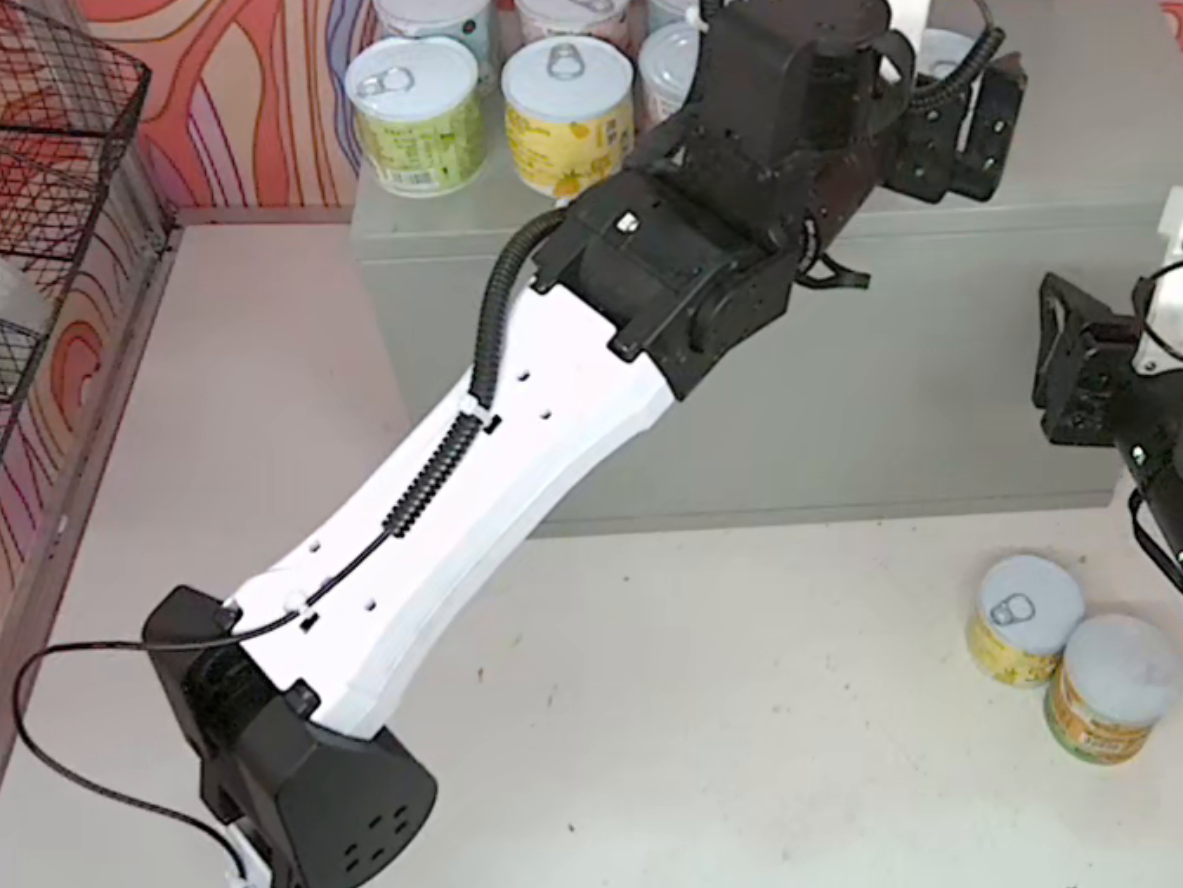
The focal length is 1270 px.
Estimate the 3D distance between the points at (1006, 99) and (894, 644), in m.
0.484
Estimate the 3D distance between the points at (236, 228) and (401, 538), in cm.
88.3
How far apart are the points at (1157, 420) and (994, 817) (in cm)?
39.9
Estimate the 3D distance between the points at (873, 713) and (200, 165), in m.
0.809
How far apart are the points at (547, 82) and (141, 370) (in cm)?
58.5
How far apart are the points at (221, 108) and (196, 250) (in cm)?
14.5
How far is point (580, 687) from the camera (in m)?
0.927
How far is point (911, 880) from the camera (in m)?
0.851
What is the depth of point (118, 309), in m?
1.215
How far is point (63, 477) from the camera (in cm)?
109.4
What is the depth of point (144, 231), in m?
1.243
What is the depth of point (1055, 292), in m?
0.689
